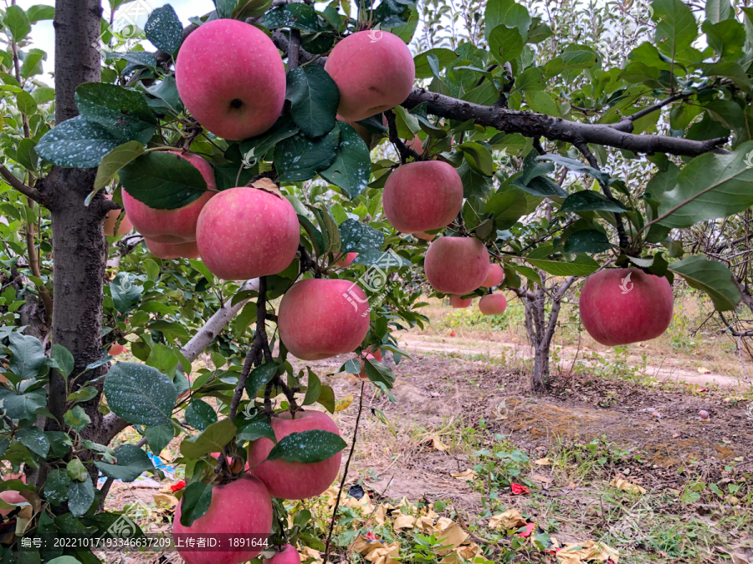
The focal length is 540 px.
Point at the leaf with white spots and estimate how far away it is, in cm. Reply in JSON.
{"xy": [76, 144], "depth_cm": 44.5}
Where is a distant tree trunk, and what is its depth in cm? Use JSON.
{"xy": [542, 324], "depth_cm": 297.1}
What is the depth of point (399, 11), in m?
0.525
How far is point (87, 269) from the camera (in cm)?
65.6
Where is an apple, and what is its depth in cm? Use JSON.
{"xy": [230, 78], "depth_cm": 43.2}
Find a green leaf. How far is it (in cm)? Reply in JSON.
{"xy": [163, 180], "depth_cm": 43.8}
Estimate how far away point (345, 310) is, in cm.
53.5
